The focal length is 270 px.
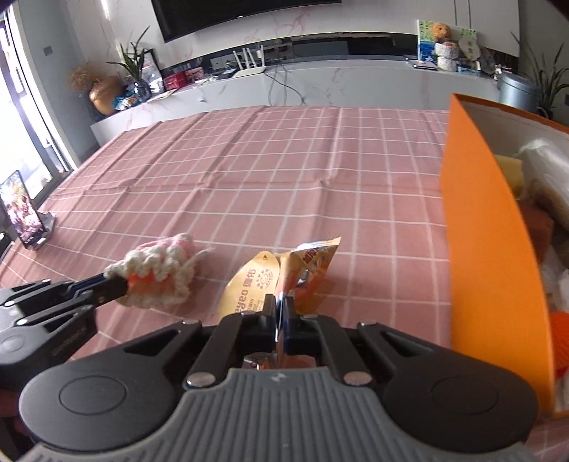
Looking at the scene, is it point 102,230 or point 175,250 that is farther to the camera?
point 102,230

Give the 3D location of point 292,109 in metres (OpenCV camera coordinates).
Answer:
(0.024, -0.278, 0.517)

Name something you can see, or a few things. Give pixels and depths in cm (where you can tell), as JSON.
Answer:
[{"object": "yellow snack packet", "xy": [277, 277], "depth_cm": 16.2}, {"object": "stand", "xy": [48, 222]}, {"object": "orange box", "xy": [487, 249], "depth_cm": 12.0}]

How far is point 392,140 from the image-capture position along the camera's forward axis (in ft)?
1.199

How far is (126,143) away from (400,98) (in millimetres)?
1319

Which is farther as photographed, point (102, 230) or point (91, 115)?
point (91, 115)

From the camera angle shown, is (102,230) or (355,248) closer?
(355,248)

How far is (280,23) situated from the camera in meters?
1.212

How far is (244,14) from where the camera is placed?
1.124 metres

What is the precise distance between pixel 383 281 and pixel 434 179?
0.557ft

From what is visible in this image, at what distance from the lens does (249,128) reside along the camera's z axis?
0.484 metres

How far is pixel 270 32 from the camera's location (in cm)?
127.5

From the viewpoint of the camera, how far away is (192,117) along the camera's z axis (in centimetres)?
62.5

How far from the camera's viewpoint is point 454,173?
20.5 centimetres

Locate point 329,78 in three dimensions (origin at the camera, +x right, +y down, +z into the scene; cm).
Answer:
(25.8, -86.9, 122.1)

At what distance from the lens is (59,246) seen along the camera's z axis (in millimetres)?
357

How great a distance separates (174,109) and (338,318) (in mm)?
1843

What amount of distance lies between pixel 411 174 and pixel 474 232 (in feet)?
0.580
